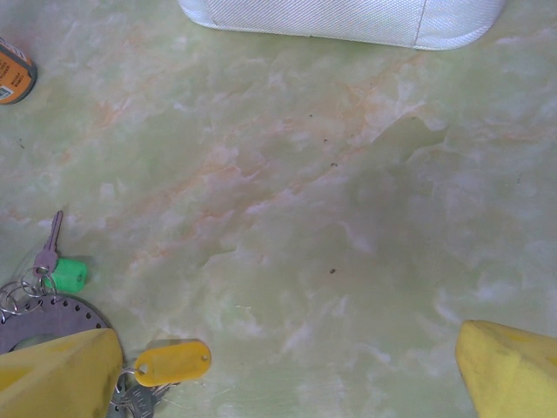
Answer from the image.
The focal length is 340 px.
Input: More than 60 cm between the camera and the spot at pixel (35, 175)? Answer yes or no.
Output: No
Input: I want to know how far the green-headed key @ (69, 274) is from the camera. (in centimeters) Just the number.
Output: 24.6
Input: distance camera the spot at pixel (392, 89)
(in centimeters) Just the number.
Output: 23.6
